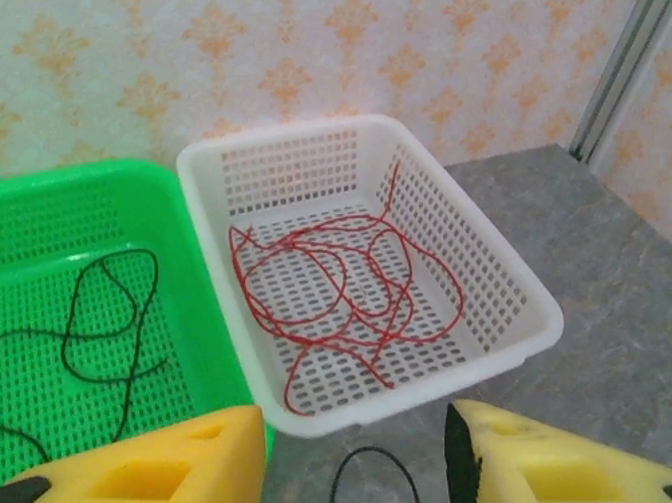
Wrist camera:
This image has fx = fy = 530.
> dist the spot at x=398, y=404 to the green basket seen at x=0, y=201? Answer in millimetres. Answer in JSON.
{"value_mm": 419}
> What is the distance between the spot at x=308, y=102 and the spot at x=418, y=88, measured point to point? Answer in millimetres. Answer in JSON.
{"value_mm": 143}
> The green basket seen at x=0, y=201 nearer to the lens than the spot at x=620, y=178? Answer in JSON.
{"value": true}
